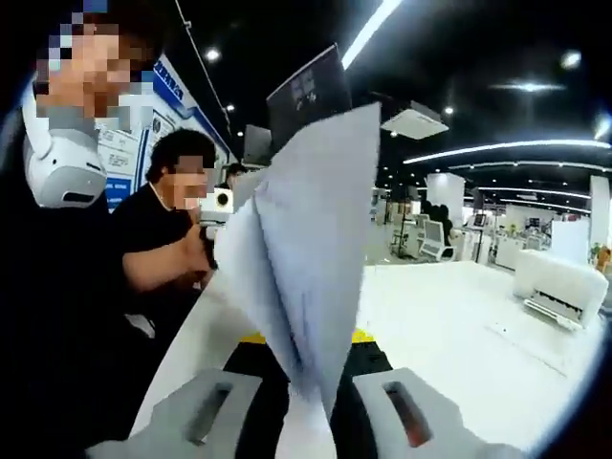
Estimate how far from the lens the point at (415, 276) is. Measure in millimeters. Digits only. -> 594
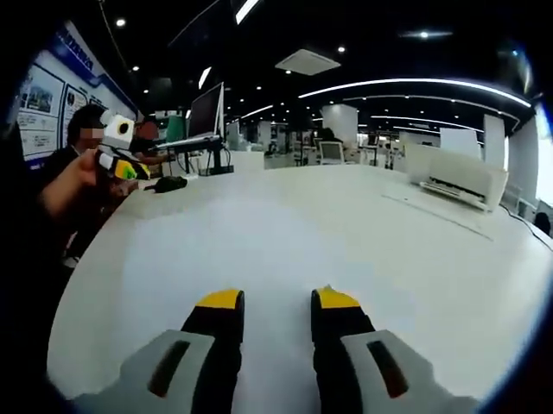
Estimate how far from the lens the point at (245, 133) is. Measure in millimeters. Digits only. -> 5150
